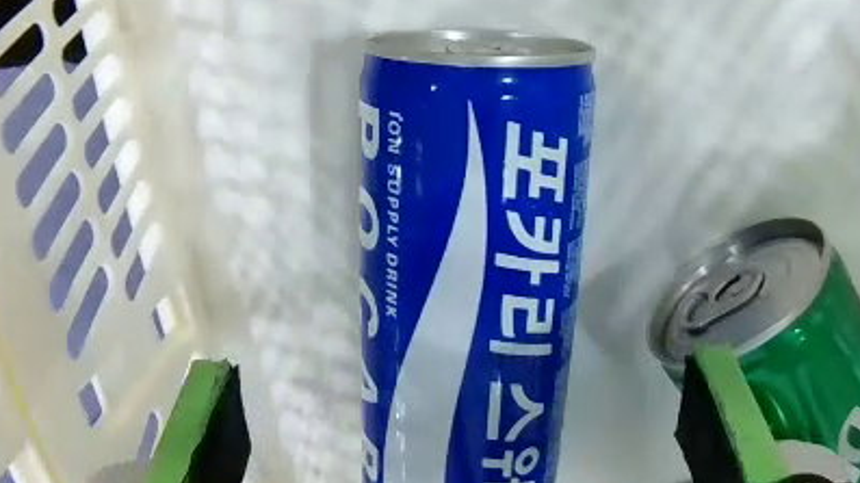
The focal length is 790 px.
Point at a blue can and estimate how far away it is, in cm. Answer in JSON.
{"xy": [473, 115], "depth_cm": 14.4}
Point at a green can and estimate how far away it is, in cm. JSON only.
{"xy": [765, 293], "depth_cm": 17.7}
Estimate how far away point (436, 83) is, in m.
0.14
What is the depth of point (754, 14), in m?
0.19
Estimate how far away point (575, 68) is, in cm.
14.8
